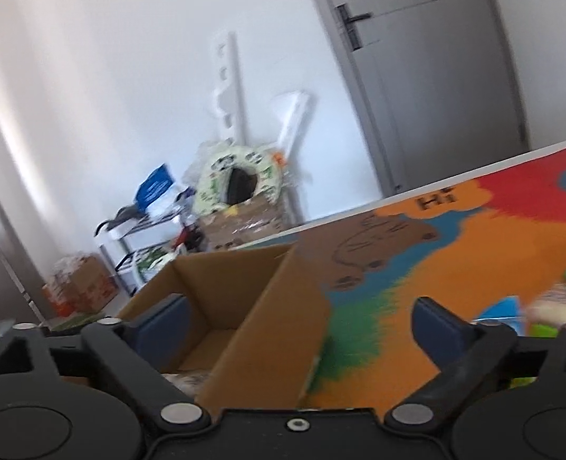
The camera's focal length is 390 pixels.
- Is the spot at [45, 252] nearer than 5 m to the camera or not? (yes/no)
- Yes
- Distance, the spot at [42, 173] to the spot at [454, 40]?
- Around 2.58 m
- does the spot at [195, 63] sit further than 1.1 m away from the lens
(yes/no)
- Yes
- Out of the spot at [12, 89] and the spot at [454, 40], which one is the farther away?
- The spot at [12, 89]
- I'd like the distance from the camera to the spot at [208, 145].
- Around 1.78 m
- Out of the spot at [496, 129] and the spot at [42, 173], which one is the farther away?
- The spot at [42, 173]
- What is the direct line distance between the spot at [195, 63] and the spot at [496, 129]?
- Around 1.60 m
